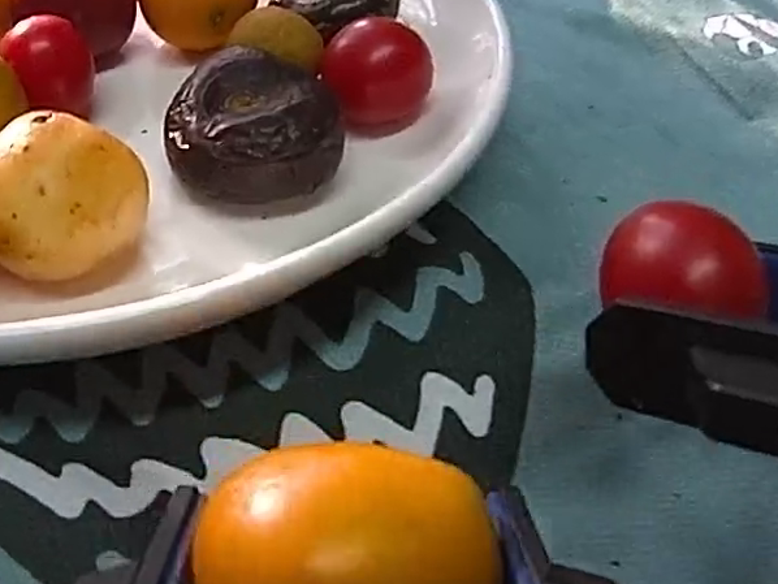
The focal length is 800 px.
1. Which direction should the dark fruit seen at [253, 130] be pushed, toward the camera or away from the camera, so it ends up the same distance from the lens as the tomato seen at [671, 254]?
toward the camera
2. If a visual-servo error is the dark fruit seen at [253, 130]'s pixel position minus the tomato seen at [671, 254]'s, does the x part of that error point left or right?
left
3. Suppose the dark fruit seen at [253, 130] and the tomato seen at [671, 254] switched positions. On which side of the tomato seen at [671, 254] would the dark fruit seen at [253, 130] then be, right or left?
right
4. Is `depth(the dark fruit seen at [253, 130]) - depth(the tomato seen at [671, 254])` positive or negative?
positive
